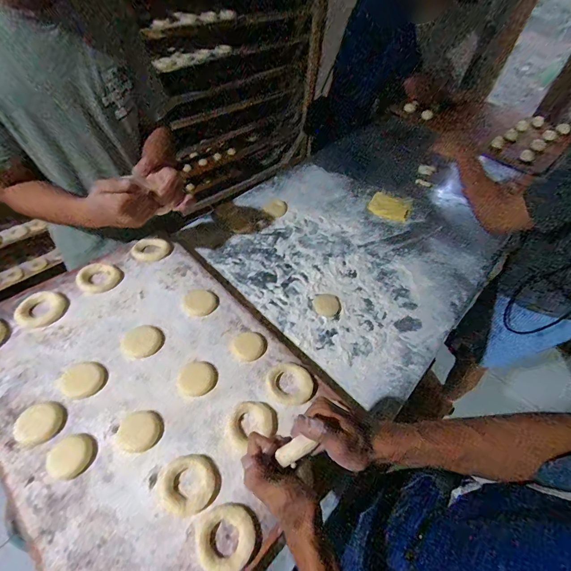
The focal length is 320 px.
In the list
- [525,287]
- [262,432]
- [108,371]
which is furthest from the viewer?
[525,287]

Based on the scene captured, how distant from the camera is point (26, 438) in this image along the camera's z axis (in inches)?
18.00

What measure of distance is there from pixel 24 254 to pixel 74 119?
1213mm

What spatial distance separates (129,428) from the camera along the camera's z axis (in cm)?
47.5

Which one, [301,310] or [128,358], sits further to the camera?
[301,310]

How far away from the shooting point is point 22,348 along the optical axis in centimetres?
54.5

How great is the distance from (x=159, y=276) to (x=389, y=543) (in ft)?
1.891

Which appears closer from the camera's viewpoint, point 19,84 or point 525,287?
point 19,84

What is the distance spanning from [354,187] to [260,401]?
0.697 metres

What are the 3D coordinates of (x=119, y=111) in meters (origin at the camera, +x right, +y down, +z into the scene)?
(-0.363, -0.381, 0.704)

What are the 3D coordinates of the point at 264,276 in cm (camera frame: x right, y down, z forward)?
(-4.7, -2.1, 73.4)

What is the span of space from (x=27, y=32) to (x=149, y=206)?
0.365m

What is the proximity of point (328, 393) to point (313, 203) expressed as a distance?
0.556m

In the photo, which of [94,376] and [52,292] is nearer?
[94,376]

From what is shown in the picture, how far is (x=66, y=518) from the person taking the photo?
0.408m

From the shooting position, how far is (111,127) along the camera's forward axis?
704 millimetres

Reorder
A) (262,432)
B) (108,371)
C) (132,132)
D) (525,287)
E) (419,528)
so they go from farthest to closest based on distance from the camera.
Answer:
(525,287) → (132,132) → (108,371) → (262,432) → (419,528)

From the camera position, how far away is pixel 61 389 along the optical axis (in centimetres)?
49.9

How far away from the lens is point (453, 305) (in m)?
0.709

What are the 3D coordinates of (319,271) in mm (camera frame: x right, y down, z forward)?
(78, -33, 747)

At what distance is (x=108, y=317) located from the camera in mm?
594

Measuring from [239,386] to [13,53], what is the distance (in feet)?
2.311

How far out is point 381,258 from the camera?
2.581 feet
